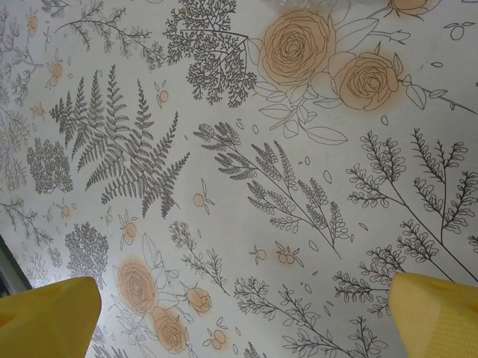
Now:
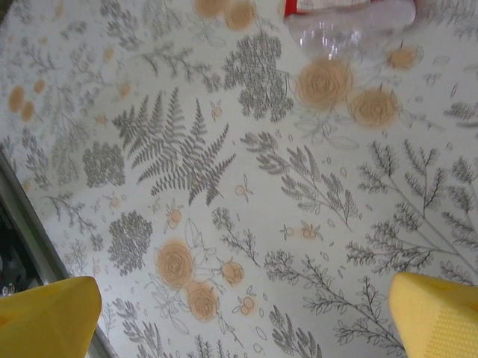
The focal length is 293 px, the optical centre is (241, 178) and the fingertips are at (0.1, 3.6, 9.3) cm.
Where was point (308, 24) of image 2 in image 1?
out of view
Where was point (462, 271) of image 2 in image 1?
out of view
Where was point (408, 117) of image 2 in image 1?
[419, 94]
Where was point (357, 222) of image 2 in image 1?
[347, 246]
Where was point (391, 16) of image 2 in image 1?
out of view
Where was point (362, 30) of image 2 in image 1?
out of view
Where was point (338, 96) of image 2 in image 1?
[317, 66]
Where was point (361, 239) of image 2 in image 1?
[353, 268]
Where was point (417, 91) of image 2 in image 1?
[435, 52]
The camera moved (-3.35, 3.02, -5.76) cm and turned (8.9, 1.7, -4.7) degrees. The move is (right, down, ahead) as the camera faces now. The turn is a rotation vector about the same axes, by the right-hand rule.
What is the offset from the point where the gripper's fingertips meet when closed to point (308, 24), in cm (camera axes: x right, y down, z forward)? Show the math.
In image 1: out of view, so can't triangulate
Depth by eye ~ 19.9 cm
Right of the camera = (x - centre x) * depth / focal length = (308 - 241) * 19.9 / 293 = 4.6 cm
Down from the camera = (y - centre y) * depth / focal length = (24 - 178) * 19.9 / 293 = -10.5 cm
From the fingertips = (right, down, depth) - fingertips = (4.6, -10.5, 19.9) - (0.1, 3.6, 9.3) = (4.5, -14.1, 10.6) cm
Would the fingertips close on that exact spot? no
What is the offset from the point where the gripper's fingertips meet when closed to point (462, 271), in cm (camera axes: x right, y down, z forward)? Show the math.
In image 1: out of view, so can't triangulate
Depth by eye ~ 16.8 cm
Right of the camera ~ 12.9 cm
Down from the camera ~ 5.4 cm
From the fingertips = (right, down, depth) - fingertips = (12.9, 5.4, 16.8) - (0.1, 3.6, 9.3) = (12.8, 1.8, 7.5) cm
Would the fingertips close on that exact spot? no
